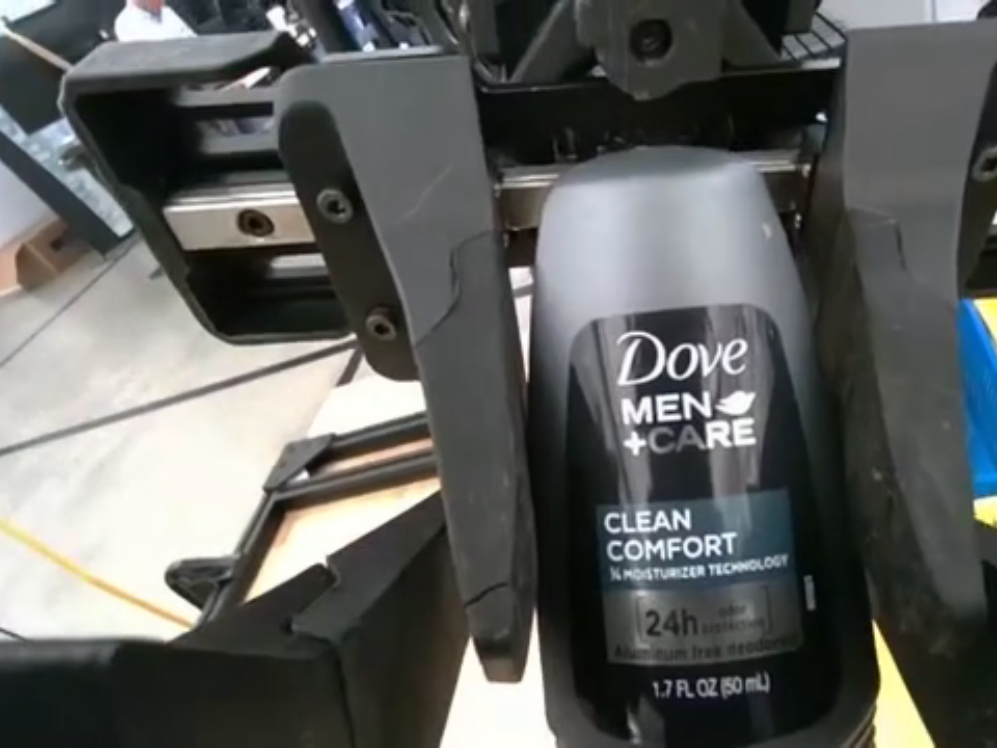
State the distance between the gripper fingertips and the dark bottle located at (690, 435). About 3.7 cm.
